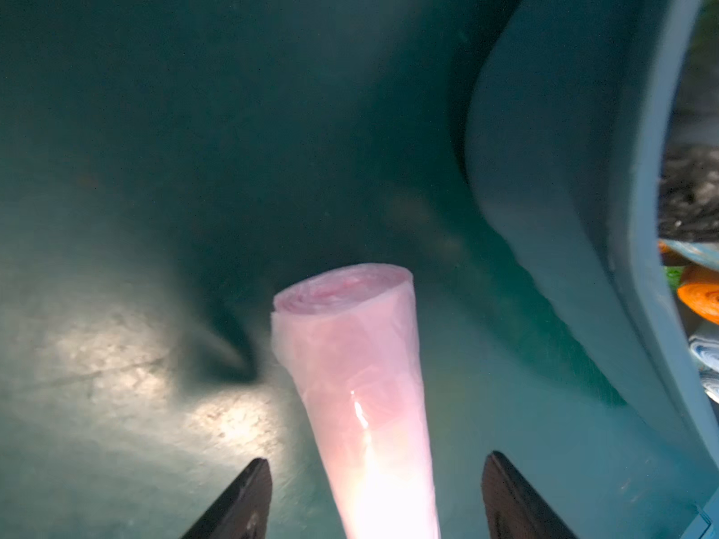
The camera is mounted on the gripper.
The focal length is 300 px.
Okay, the surface at (682, 488) versus the roll at (357, 373): which one's closer to the camera? Answer in a sentence. The roll at (357, 373) is closer.
What's the range from the camera to the surface at (218, 109) in centimetres? Answer in a sentence. The surface at (218, 109) sits about 9.0cm away.
distance from camera to the surface at (394, 98) in centimetres? Tell me briefly. Approximately 10.7cm.
Is it more than 4cm from the camera to the surface at (144, 252)? yes
Does the gap between the lens and the surface at (202, 309) exceed 6.3cm? yes
The surface at (109, 194) — depth in centimetres? Tell me briefly. Roughly 8.6cm from the viewpoint.
Depth reading at the surface at (132, 53) in centimetres? Answer in a sentence. Its depth is about 8.2cm.
